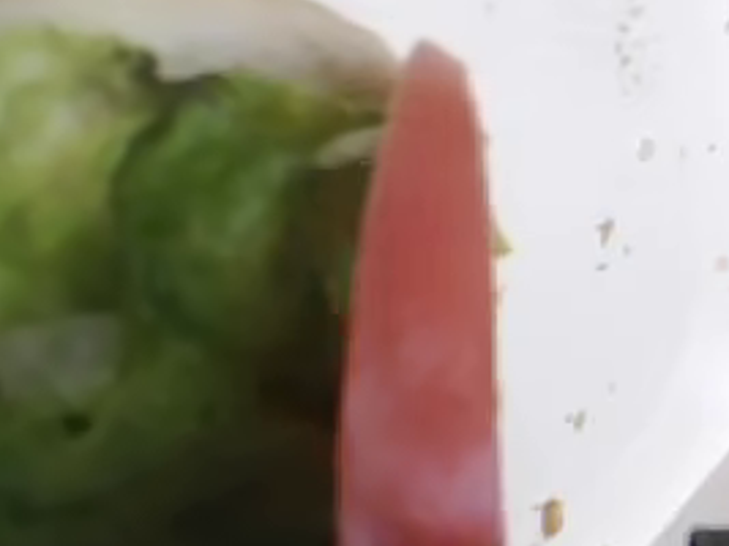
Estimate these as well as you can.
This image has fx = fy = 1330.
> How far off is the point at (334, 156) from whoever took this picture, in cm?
Approximately 11.9 cm
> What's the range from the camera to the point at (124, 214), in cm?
Approximately 11.1 cm
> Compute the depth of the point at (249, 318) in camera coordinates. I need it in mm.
Approximately 112 mm
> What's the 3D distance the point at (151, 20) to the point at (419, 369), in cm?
Approximately 4.4 cm
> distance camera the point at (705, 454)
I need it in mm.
Approximately 237 mm
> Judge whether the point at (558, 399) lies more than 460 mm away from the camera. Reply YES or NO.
NO
